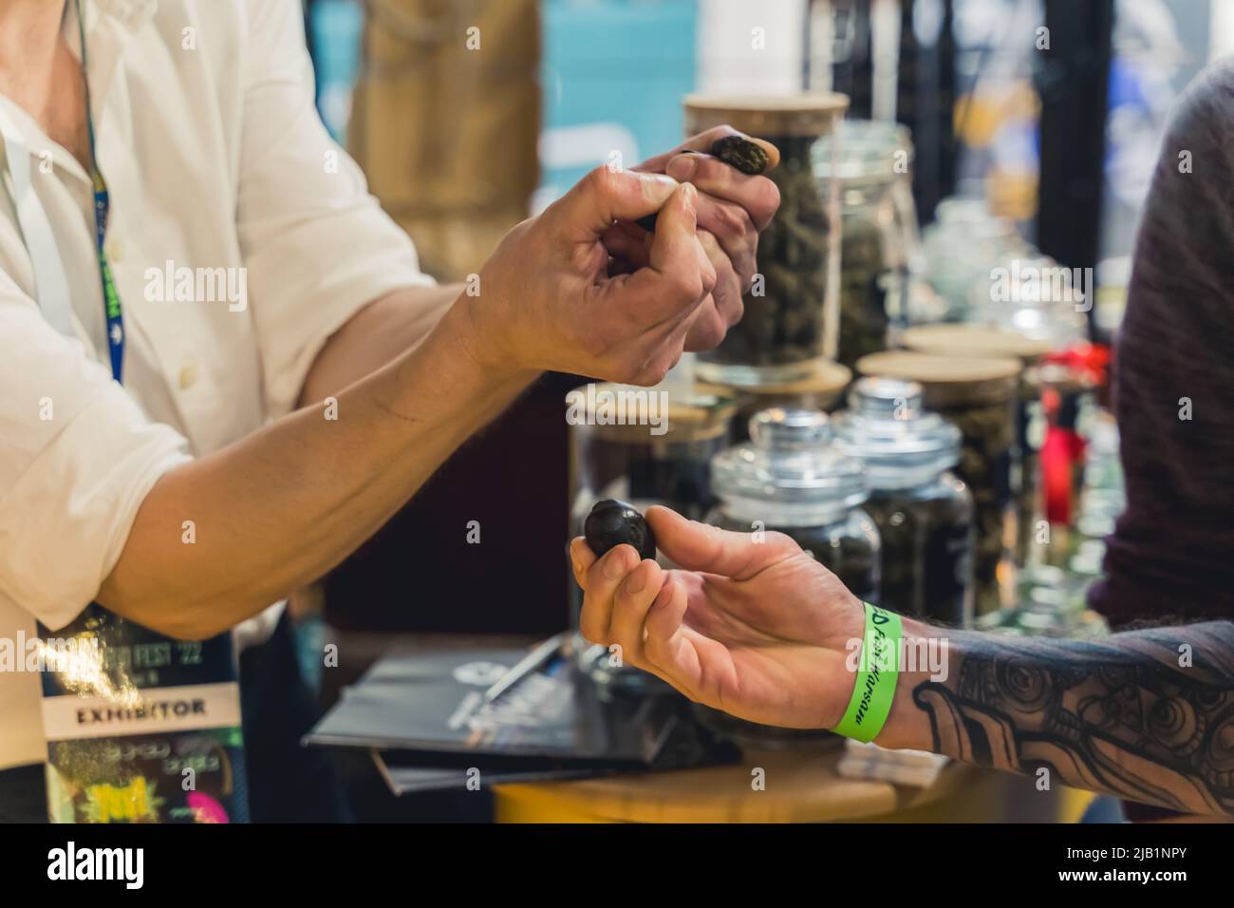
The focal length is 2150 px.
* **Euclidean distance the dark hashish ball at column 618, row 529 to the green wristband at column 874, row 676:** 0.5 feet.
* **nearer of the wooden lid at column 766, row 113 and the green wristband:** The green wristband.
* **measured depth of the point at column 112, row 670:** 3.9 feet.
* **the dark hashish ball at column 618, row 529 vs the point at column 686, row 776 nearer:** The dark hashish ball at column 618, row 529.
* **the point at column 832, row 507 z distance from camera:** 4.1 feet.
